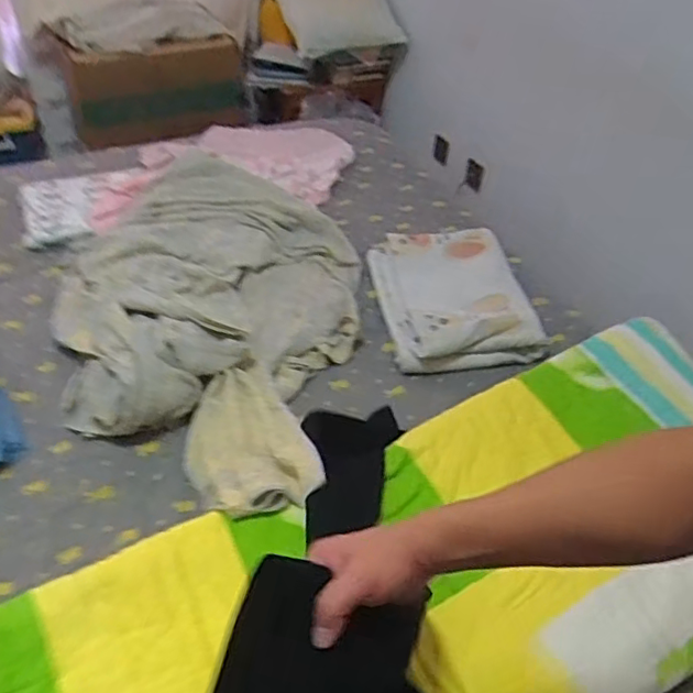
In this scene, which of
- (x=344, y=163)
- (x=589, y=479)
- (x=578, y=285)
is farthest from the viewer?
(x=344, y=163)

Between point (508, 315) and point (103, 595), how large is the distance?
3.096 ft

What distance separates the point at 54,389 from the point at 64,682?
2.149 feet

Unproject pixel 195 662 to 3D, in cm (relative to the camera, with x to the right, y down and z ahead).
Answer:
(-18.4, 38.4, 78.7)

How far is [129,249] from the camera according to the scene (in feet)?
4.899

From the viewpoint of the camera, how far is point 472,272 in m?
1.513

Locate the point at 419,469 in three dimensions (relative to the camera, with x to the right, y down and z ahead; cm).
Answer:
(11.6, 19.5, 102.9)

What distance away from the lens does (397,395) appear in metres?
1.305

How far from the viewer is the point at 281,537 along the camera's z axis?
93.7 cm

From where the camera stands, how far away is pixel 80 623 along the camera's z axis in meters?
0.812

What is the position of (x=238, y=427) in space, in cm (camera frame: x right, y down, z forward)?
(-18.9, 14.1, 113.2)

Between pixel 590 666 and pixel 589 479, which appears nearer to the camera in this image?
pixel 589 479

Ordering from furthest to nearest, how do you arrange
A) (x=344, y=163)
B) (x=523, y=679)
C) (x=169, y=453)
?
(x=344, y=163) → (x=169, y=453) → (x=523, y=679)

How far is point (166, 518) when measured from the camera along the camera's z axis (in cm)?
106.6

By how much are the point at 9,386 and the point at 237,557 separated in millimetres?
665

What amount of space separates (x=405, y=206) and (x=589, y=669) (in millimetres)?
1325

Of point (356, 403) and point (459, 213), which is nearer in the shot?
point (356, 403)

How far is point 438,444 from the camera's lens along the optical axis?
1051 millimetres

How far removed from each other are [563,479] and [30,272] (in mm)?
1496

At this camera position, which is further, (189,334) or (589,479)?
(189,334)

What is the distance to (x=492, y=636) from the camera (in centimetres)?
81.1

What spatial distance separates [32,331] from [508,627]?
113.8 centimetres

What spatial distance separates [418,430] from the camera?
1.078 metres
